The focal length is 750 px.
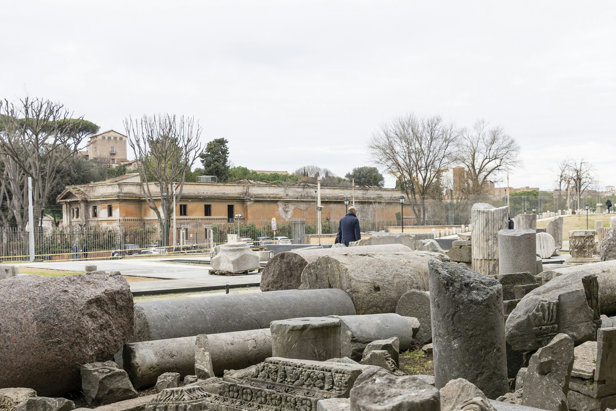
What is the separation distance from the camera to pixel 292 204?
171 feet

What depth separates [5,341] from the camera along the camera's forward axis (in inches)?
266

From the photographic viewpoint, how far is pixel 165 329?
8.25 m

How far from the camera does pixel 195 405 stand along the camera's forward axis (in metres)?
5.49

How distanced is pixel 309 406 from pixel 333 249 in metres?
8.41

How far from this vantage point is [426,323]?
952 centimetres

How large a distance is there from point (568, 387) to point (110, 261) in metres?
24.5

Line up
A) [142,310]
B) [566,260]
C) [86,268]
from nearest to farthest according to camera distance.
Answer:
[142,310], [86,268], [566,260]

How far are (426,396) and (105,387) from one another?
202 inches

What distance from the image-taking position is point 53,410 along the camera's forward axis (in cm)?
526

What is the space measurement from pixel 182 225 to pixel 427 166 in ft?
65.9

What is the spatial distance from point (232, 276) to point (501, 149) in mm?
41908

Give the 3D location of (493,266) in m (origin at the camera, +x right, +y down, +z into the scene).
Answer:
(4.21, 1.39, 16.66)

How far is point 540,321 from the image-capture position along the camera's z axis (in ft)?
22.4

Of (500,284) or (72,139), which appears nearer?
(500,284)

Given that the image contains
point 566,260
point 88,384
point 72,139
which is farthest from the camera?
point 72,139

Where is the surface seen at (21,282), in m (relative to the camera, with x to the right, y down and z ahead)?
(-2.64, 0.73, 7.35)

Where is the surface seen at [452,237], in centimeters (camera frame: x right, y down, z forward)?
(656, 143, 3366)

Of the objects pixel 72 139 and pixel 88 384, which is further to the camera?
pixel 72 139

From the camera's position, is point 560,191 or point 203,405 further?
point 560,191

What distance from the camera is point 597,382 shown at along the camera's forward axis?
5432 millimetres

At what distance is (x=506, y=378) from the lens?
575 centimetres

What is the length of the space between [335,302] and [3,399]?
463 cm
